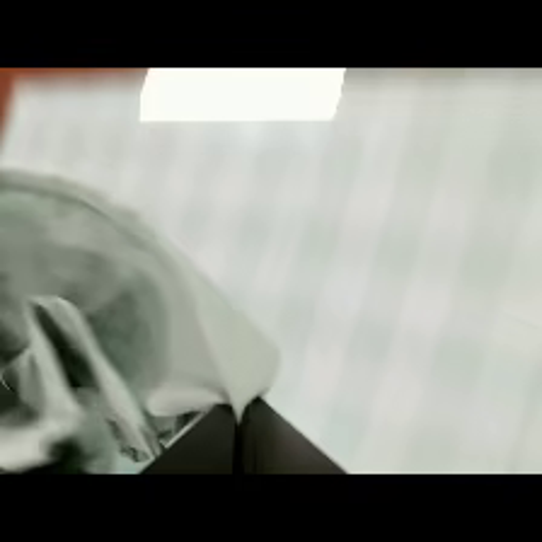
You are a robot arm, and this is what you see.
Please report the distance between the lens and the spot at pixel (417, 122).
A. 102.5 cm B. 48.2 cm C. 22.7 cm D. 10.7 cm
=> B
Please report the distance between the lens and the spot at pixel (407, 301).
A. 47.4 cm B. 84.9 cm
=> A
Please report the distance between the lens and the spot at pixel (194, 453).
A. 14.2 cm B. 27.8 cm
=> A
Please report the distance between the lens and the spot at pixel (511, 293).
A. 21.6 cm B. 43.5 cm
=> B
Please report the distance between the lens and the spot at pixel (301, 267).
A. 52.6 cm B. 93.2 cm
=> A
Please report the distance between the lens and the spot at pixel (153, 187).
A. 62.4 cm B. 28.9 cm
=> A
